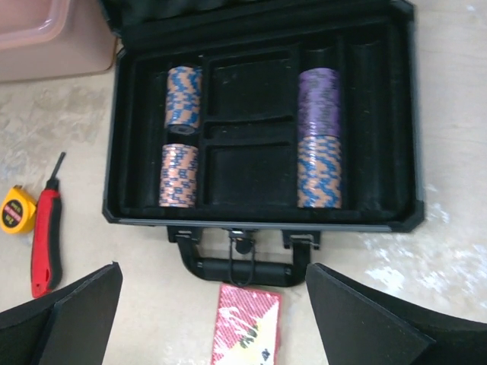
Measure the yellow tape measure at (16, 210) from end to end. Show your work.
Actual size ≈ 6.9 cm
Endpoints: (15, 233), (19, 185)
Size in the image = √((19 - 15)² + (233 - 185)²) = 48 px
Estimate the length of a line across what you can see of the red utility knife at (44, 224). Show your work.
Actual size ≈ 3.1 cm
Endpoints: (35, 224), (59, 225)
Size in the image = √((59 - 35)² + (225 - 224)²) = 24 px
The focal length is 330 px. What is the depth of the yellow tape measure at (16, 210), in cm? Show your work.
Distance from the camera = focal length · actual size / size in the image = 330 · 6.9 / 48 = 47.4 cm
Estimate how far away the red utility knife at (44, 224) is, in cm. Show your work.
Distance from the camera = focal length · actual size / size in the image = 330 · 3.1 / 24 = 42.6 cm
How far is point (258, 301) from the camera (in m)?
0.332
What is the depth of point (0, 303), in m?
0.469
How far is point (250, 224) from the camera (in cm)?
31.3
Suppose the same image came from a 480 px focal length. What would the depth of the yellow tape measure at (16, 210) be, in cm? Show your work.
Distance from the camera = focal length · actual size / size in the image = 480 · 6.9 / 48 = 69.0 cm
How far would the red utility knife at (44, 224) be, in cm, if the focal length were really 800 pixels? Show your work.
Distance from the camera = focal length · actual size / size in the image = 800 · 3.1 / 24 = 103.3 cm
